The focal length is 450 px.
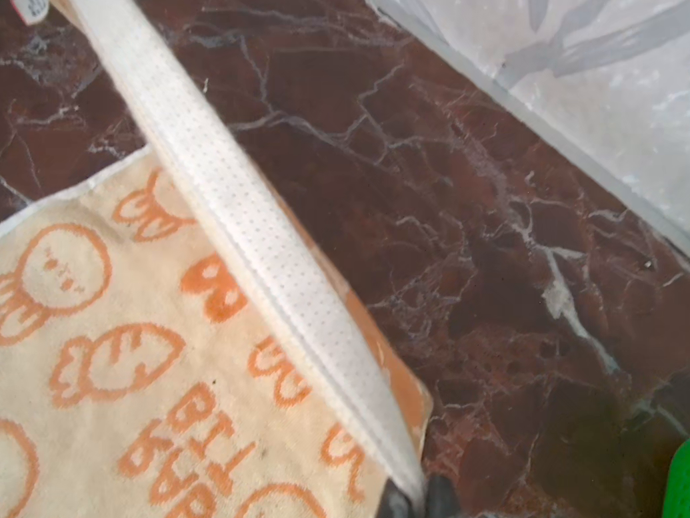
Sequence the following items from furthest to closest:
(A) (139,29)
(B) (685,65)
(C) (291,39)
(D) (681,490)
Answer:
(C) (291,39) → (B) (685,65) → (D) (681,490) → (A) (139,29)

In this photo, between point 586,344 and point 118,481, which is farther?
point 586,344

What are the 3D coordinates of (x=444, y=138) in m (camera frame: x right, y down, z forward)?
(0.076, -0.085, 0.328)

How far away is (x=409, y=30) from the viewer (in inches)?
14.55

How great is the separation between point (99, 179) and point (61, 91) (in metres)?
0.071

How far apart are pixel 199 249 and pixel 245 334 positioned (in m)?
0.057

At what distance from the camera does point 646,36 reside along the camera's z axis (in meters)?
0.270

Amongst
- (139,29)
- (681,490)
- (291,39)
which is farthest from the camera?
(291,39)

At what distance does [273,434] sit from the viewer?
248mm

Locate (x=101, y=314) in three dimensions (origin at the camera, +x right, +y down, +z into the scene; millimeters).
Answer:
(-128, 27, 268)

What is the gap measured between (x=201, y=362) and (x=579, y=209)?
0.268 meters

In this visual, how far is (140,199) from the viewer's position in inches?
11.61

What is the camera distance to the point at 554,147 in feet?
1.088

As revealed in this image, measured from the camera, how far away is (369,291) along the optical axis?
0.280 m

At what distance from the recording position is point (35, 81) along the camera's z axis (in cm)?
32.3

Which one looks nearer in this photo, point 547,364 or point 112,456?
point 112,456

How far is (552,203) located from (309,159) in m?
0.177

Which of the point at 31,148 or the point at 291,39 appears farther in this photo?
the point at 291,39

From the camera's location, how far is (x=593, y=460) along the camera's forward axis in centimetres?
24.7

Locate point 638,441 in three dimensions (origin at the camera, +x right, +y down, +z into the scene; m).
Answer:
(0.176, 0.103, 0.252)

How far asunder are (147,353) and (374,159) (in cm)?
17.6

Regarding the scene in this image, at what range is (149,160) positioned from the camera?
30.6cm

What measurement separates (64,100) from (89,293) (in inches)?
5.11
